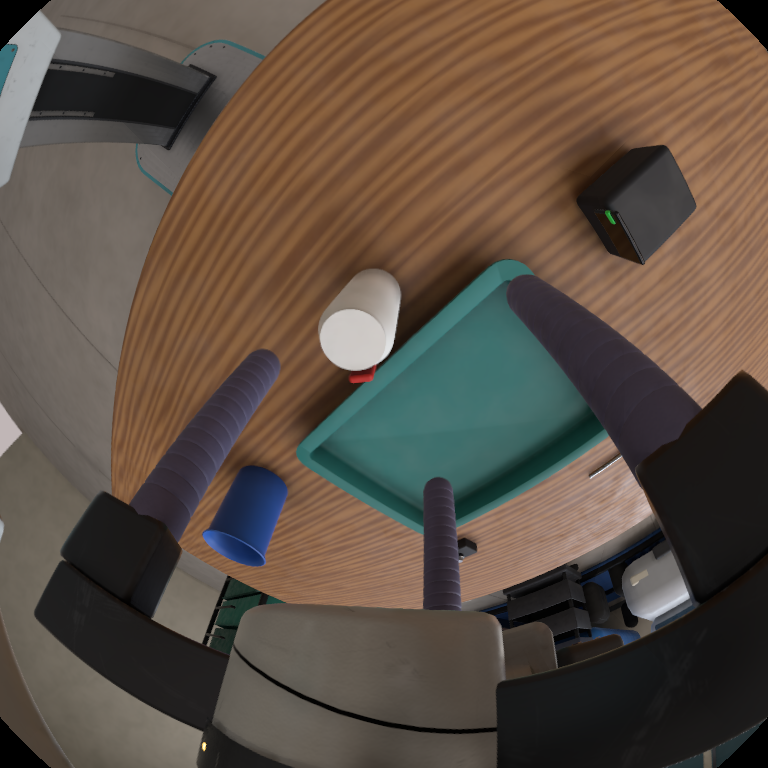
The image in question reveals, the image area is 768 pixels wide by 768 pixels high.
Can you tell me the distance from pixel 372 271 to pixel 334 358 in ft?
0.29

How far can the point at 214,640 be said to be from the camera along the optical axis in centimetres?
126.8

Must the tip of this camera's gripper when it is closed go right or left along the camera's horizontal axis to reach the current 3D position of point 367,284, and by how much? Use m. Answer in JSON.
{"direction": "left", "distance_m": 0.021}

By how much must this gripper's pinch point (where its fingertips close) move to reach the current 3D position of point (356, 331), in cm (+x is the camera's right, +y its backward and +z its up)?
(-2.5, -1.9, 3.0)

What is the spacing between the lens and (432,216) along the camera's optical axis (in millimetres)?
205

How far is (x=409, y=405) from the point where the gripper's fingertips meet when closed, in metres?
0.16

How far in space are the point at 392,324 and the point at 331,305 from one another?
35 millimetres

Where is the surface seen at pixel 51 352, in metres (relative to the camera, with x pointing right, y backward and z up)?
(-2.593, -1.360, 0.246)

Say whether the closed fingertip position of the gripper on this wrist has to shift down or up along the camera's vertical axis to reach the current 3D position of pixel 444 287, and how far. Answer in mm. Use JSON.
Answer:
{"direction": "up", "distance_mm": 80}

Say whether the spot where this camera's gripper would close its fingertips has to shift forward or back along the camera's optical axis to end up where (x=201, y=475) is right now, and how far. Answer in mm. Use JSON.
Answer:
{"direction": "back", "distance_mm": 67}

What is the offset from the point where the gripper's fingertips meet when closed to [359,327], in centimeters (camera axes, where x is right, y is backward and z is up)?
(-2.4, -1.8, 3.2)

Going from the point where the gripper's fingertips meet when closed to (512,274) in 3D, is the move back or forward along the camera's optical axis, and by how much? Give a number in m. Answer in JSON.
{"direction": "forward", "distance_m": 0.054}

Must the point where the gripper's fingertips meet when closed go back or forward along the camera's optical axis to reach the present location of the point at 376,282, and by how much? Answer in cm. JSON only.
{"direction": "forward", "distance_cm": 5.3}

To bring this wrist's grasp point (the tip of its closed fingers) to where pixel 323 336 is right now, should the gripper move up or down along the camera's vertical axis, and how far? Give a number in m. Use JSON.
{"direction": "up", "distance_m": 0.028}

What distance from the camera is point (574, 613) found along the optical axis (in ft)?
4.93

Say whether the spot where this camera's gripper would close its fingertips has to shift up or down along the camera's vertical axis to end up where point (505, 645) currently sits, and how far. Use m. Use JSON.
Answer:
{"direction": "down", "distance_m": 0.050}

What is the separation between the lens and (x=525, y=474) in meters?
0.31

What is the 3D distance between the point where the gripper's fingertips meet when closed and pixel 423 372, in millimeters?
136

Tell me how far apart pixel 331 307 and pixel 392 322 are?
35 mm

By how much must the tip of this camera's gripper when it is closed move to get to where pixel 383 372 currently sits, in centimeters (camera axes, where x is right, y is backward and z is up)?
(-1.1, -10.6, 1.2)
